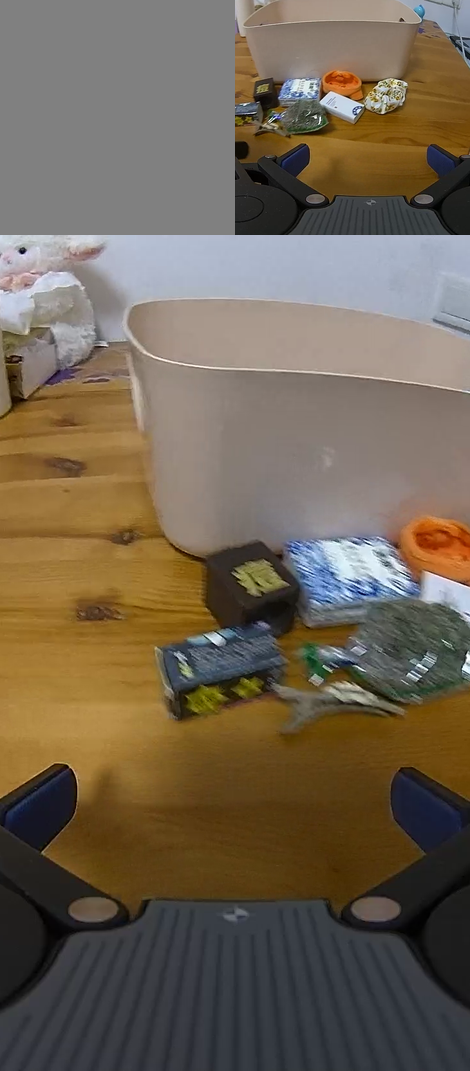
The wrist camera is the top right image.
Looking at the floral scrunchie at pixel [386, 95], how wide is it? The floral scrunchie at pixel [386, 95] is approximately 5.7cm in width.
Please work out how wide the orange pouch at pixel [342, 83] is. A gripper closing on the orange pouch at pixel [342, 83] needs an opening of about 3.9cm.
Measure how far the floral scrunchie at pixel [386, 95] and the beige plastic bin at pixel [332, 38] are from each other. Going straight from the floral scrunchie at pixel [386, 95] to the beige plastic bin at pixel [332, 38] covers 11.4cm.
Give the true size of the orange pouch at pixel [342, 83] along its longest axis. The span of the orange pouch at pixel [342, 83] along its longest direction is 6.4cm.
